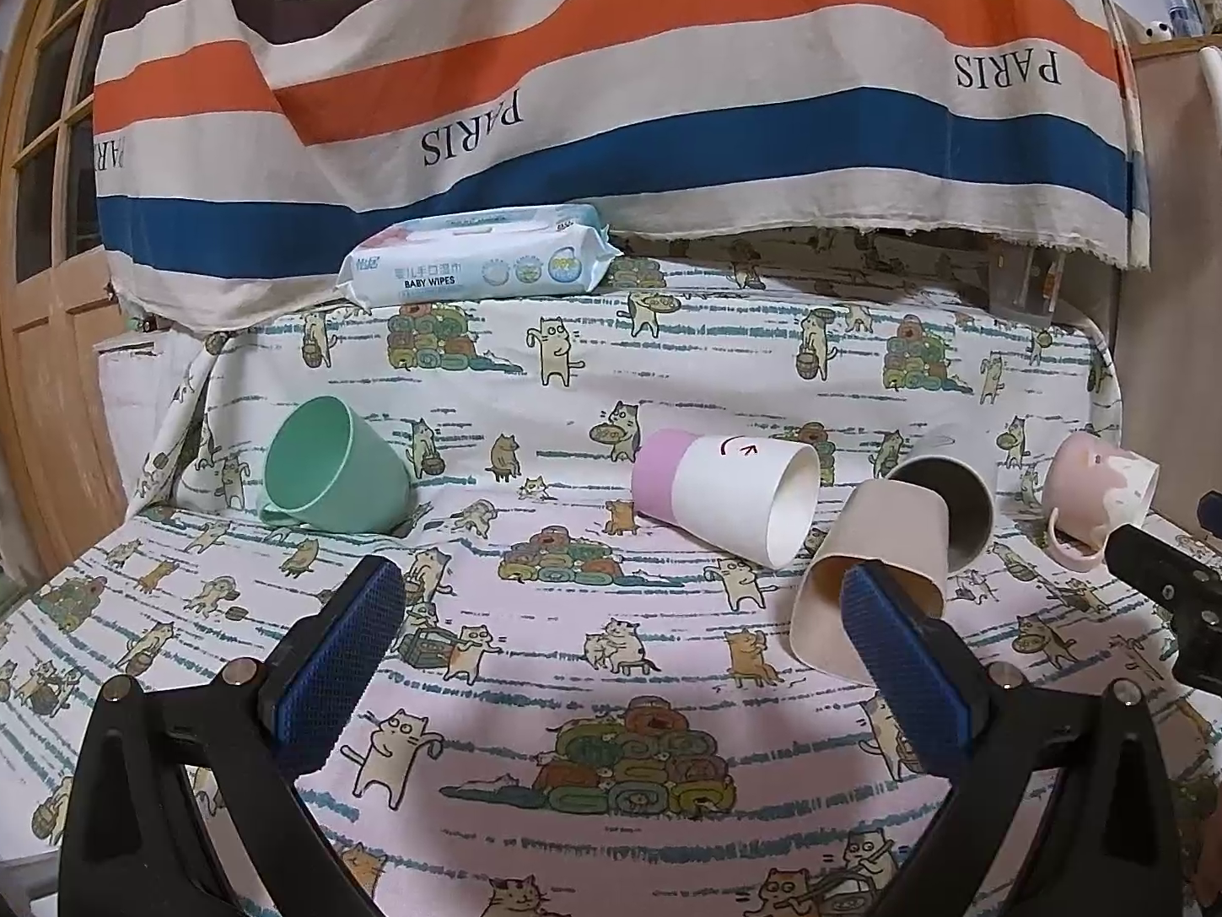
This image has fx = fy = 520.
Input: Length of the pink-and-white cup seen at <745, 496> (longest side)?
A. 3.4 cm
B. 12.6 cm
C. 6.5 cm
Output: B
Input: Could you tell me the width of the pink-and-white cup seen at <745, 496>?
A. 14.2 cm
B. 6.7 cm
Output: B
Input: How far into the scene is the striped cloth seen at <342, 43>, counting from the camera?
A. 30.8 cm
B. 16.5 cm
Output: A
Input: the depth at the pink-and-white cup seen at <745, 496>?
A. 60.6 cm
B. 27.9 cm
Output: B
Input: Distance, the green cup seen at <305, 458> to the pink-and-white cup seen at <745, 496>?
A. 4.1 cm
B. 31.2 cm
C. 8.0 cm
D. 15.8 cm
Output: B
